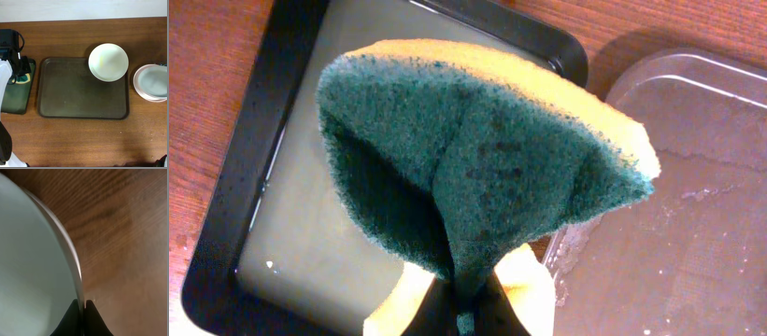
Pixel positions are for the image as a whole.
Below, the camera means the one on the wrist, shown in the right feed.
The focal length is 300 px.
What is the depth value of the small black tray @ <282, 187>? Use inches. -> 9.1
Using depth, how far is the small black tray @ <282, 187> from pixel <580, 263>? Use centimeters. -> 23.3
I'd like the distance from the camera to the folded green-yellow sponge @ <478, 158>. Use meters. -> 0.067
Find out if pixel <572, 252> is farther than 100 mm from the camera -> yes
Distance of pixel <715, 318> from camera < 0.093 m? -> no
